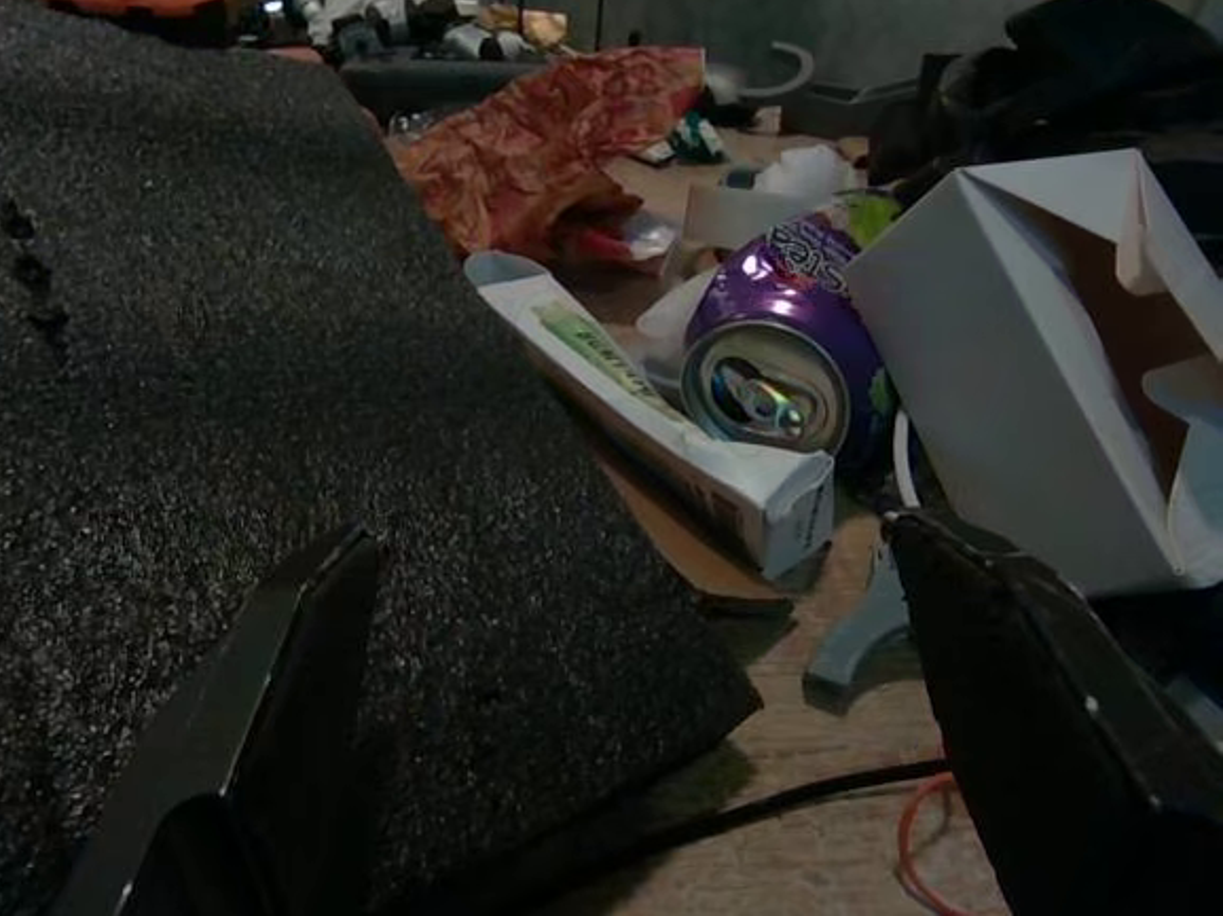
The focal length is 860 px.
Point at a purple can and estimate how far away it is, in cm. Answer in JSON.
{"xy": [783, 367], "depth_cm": 24.0}
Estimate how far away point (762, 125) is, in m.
0.56
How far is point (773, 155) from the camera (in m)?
0.52
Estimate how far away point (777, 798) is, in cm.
17.3
